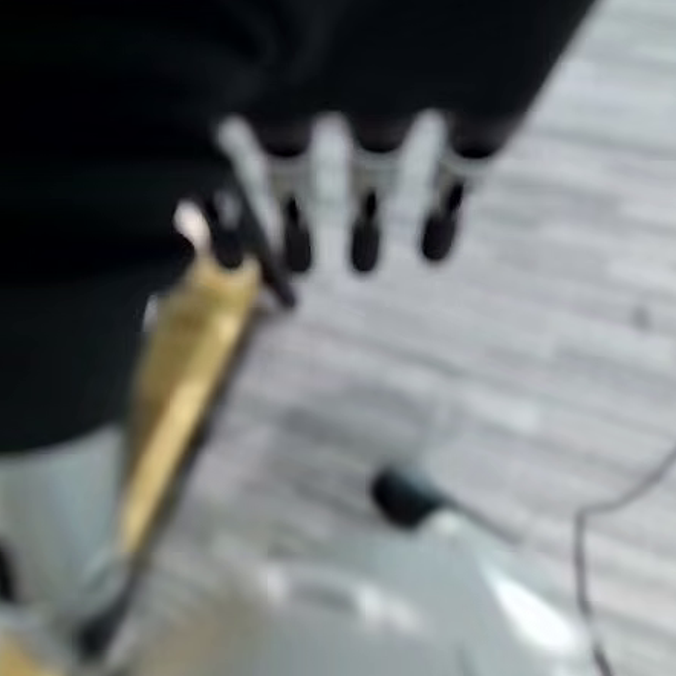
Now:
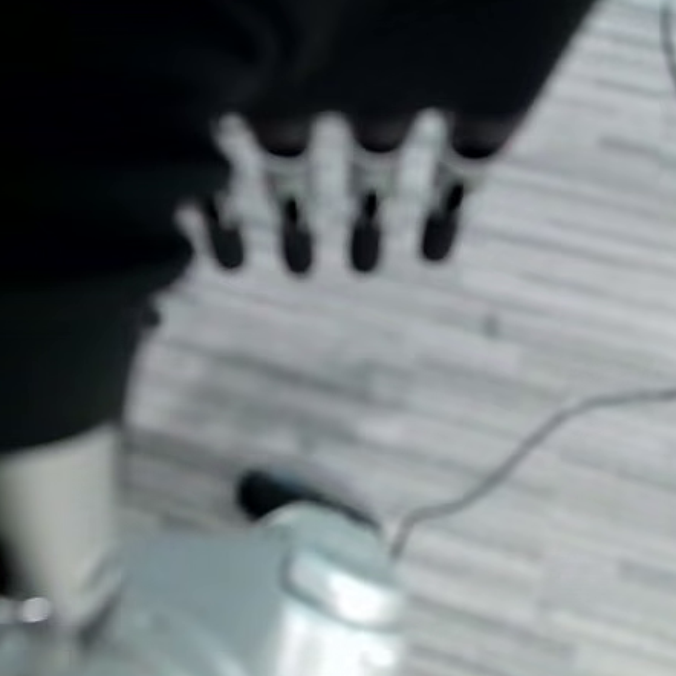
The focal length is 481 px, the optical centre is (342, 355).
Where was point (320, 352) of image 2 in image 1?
[456, 339]
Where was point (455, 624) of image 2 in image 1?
[601, 624]
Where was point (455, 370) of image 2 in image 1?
[600, 363]
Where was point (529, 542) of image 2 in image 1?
out of view
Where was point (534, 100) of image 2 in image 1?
on the gripper
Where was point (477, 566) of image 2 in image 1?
[627, 567]
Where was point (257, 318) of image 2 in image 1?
[394, 305]
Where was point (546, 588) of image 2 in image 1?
out of view
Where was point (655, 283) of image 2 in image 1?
out of view
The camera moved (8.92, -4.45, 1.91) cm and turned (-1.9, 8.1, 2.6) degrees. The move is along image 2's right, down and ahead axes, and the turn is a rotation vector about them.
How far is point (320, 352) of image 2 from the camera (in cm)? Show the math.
In image 1: (456, 339)
Lens distortion: small
Without the rotation = (456, 339) rotated by (1.9, -8.1, -2.6) degrees = (385, 320)
Parallax in x = 385 - 320 = 65 px
Pixels from centre = 385 - 342 = 43 px
Depth = (focal length × move right - pixels from centre × move ahead) / parallax = (481 × 8.92 - 43 × 1.91) / 65 = (4290.52 - 82.13) / 65 = 4208.39 / 65 = 64.7 cm
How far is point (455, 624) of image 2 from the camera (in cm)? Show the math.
In image 1: (601, 624)
Lens distortion: small
Without the rotation = (601, 624) rotated by (1.9, -8.1, -2.6) degrees = (526, 578)
Parallax in x = 526 - 455 = 71 px
Pixels from centre = 526 - 342 = 184 px
Depth = (focal length × move right - pixels from centre × move ahead) / parallax = (481 × 8.92 - 184 × 1.91) / 71 = (4290.52 - 351.44) / 71 = 3939.08 / 71 = 55.5 cm
